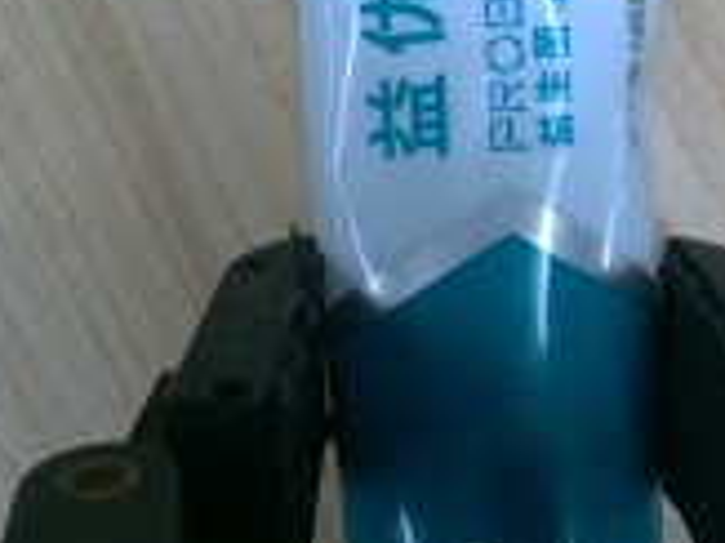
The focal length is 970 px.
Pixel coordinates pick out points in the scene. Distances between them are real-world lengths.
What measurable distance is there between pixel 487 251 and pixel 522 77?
0.048ft

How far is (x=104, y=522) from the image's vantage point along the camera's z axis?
0.06 metres

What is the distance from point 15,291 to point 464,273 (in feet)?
0.19

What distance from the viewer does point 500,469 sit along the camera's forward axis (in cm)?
8.1

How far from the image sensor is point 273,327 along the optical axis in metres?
0.08

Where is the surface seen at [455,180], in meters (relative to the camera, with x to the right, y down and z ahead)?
(0.008, -0.008, 0.081)

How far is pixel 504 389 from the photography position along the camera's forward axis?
0.263 ft

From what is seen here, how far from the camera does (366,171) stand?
82 millimetres

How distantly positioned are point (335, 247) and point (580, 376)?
0.078ft

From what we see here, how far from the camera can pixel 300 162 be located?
0.11 m

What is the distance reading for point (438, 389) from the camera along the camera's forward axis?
0.267 feet

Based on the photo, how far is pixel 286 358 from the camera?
0.08m

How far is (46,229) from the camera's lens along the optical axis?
0.11 meters

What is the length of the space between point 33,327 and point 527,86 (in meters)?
0.07

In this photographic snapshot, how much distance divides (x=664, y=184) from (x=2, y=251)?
0.250 ft

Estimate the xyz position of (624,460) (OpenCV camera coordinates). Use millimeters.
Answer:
(23, 16, 83)

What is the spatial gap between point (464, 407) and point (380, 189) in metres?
0.02

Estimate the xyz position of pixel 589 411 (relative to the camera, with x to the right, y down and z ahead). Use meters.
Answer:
(0.019, 0.012, 0.081)
